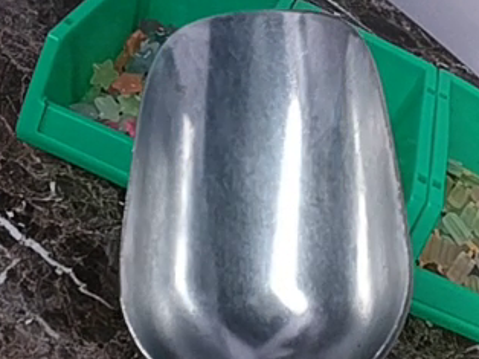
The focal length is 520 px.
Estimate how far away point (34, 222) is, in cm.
29.7
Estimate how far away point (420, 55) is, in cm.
53.3
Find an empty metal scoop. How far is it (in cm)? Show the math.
Location: (266, 229)
Opposite edges: (121, 273), (411, 273)
Span in the image = 411 - 121 = 290 px
True span ≈ 5.7 cm
Distance = focal length · true span / span in the image = 520 · 5.7 / 290 = 10.2 cm
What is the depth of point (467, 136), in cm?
39.9
